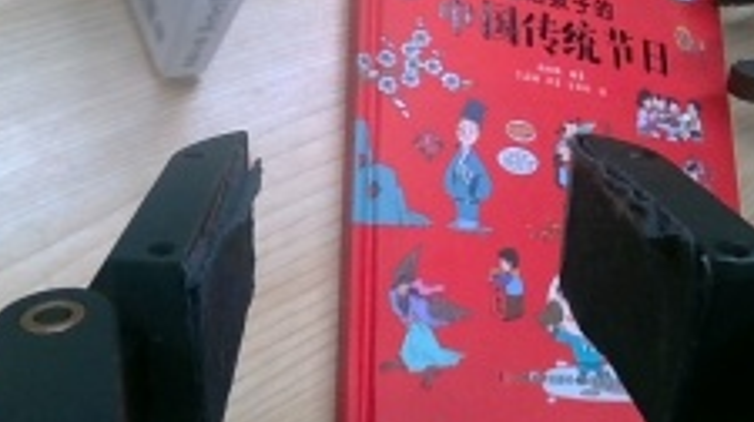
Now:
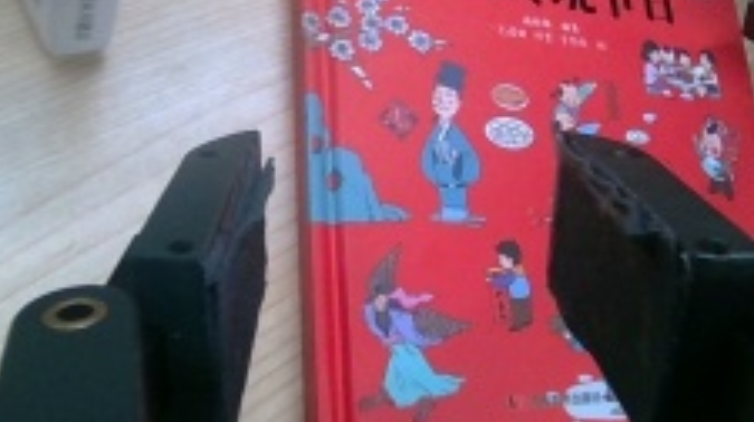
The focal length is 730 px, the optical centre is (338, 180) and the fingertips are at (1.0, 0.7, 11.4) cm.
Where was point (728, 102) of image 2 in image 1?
[709, 146]
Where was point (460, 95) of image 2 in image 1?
[480, 127]
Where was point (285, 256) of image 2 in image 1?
[329, 248]
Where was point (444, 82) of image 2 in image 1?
[467, 115]
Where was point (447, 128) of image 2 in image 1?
[467, 154]
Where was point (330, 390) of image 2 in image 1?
[358, 353]
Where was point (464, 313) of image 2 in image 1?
[468, 303]
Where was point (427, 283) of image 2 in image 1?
[440, 277]
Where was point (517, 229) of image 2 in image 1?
[517, 239]
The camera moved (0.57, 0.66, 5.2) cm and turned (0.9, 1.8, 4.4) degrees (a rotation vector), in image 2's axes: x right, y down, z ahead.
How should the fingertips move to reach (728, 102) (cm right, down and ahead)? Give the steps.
Match in image 1: (709, 146)
Lens distortion: small
Corrected for the turn = (709, 146) rotated by (-0.9, -1.8, -4.4) degrees = (677, 131)
Parallax in x = 677 − 728 = -51 px
Pixels from centre = 677 − 338 = 339 px
Depth = (focal length × move right − pixels from centre × move ahead) ÷ parallax = (730 × 0.57 − 339 × 5.2) ÷ (-51) = (416.1 − 1762.8) ÷ (-51) = -1346.7 ÷ (-51) = 26.4 cm
Right of the camera ≈ 14.3 cm
Down from the camera ≈ -2.9 cm
From the fingertips = (right, down, depth) − fingertips = (14.3, -2.9, 26.4) − (1.0, 0.7, 11.4) = (13.3, -3.6, 15.0) cm
If I closed now, would that point be between the fingertips? no
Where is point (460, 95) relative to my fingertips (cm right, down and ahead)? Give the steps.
Match in image 1: (480, 127)
Lens distortion: small
Corrected for the turn = (480, 127) rotated by (-0.9, -1.8, -4.4) degrees = (452, 129)
Parallax in y = 129 − 95 = 34 px
Pixels from centre = 129 − 180 = -51 px
Depth = (focal length × move down − pixels from centre × move ahead) ÷ parallax = (730 × 0.66 − (-51) × 5.2) ÷ 34 = (481.8 − (-265.2)) ÷ 34 = 747 ÷ 34 = 22.0 cm
Right of the camera = (x − centre x) × depth ÷ focal length = (460 − 338) × 22.0 ÷ 730 = 3.7 cm
Down from the camera = (y − centre y) × depth ÷ focal length = (95 − 180) × 22.0 ÷ 730 = -2.6 cm
From the fingertips = (right, down, depth) − fingertips = (3.7, -2.6, 22.0) − (1.0, 0.7, 11.4) = (2.7, -3.3, 10.6) cm
If I closed now, would that point be between the fingertips? no
